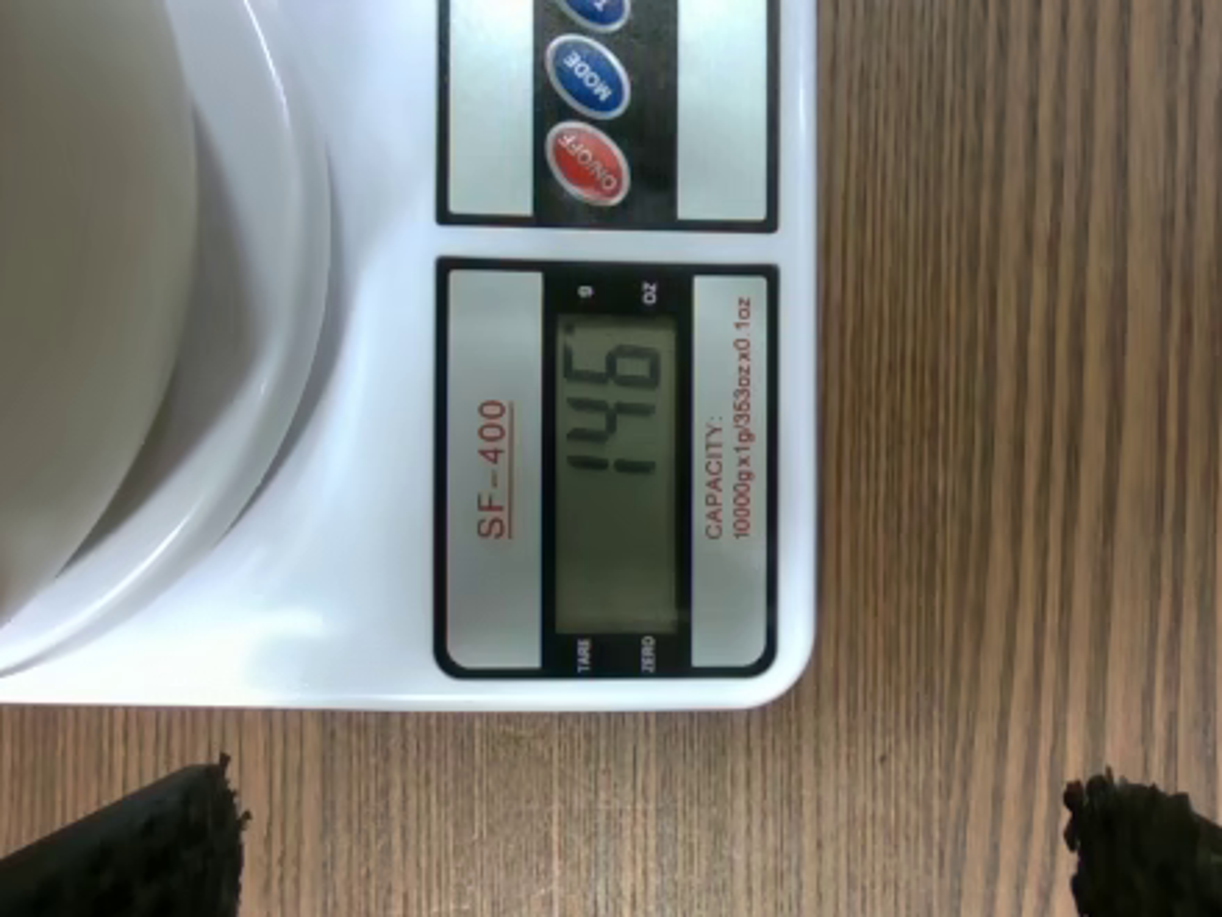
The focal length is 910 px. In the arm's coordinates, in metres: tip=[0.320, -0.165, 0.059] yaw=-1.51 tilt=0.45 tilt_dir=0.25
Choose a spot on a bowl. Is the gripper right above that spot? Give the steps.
Bowl: at (15, 370)
Going straight down, the gripper lands at: (703, 704)
Error right in the picture ≈ -0.057 m
Error up in the picture ≈ 0.045 m
Picture right, in the arm's axes = (cos(yaw), sin(yaw)) = (cos(-1.51), sin(-1.51)) = (0.061, -0.998)
Picture up, in the arm's axes = (-sin(yaw), cos(yaw)) = (0.998, 0.061)
Move = error right × picture right + error up × picture up = -0.057 × (0.061, -0.998) + 0.045 × (0.998, 0.061) = (0.041, 0.060) m
Target = tip + move = (0.320, -0.165) + (0.041, 0.060) = (0.361, -0.105) m
Length of the move = √(0.041² + 0.060²) = 0.073 m
Lined up (within 0.02 m)? 0.073 ≥ 0.02, so no
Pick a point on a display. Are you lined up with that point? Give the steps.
Display: at (617, 348)
Going straight down, the gripper lands at: (703, 704)
Error right in the picture ≈ -0.016 m
Error up in the picture ≈ 0.058 m
Picture right, in the arm's axes = (cos(yaw), sin(yaw)) = (cos(-1.51), sin(-1.51)) = (0.061, -0.998)
Picture up, in the arm's axes = (-sin(yaw), cos(yaw)) = (0.998, 0.061)
Move = error right × picture right + error up × picture up = -0.016 × (0.061, -0.998) + 0.058 × (0.998, 0.061) = (0.057, 0.020) m
Target = tip + move = (0.320, -0.165) + (0.057, 0.020) = (0.377, -0.145) m
Length of the move = √(0.057² + 0.020²) = 0.060 m
Lined up (within 0.02 m)? 0.060 ≥ 0.02, so no
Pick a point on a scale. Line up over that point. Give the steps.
Scale: at (465, 509)
Going straight down, the gripper lands at: (703, 704)
Error right in the picture ≈ -0.039 m
Error up in the picture ≈ 0.031 m
Picture right, in the arm's axes = (cos(yaw), sin(yaw)) = (cos(-1.51), sin(-1.51)) = (0.061, -0.998)
Picture up, in the arm's axes = (-sin(yaw), cos(yaw)) = (0.998, 0.061)
Move = error right × picture right + error up × picture up = -0.039 × (0.061, -0.998) + 0.031 × (0.998, 0.061) = (0.029, 0.041) m
Target = tip + move = (0.320, -0.165) + (0.029, 0.041) = (0.349, -0.124) m
Length of the move = √(0.029² + 0.041²) = 0.050 m
Already lined up (within 0.02 m)? 0.050 ≥ 0.02, so no
